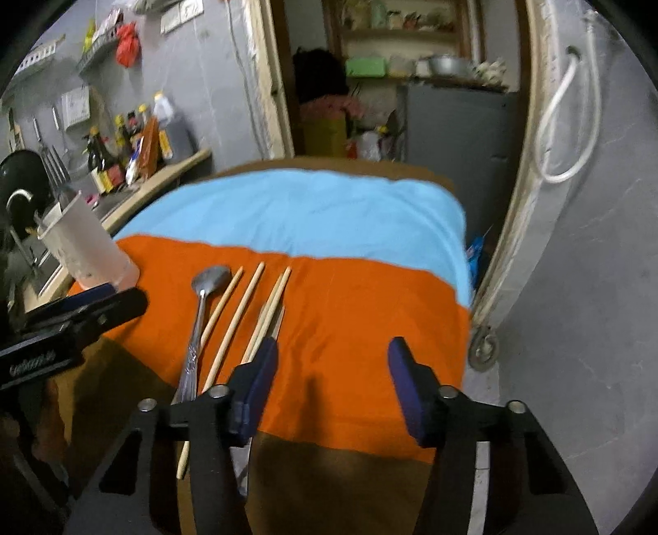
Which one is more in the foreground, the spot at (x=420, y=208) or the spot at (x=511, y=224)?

spot at (x=420, y=208)

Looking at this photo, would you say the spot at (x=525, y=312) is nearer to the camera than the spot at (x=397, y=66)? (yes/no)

Yes

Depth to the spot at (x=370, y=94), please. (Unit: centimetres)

145

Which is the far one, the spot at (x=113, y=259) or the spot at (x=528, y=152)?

spot at (x=528, y=152)

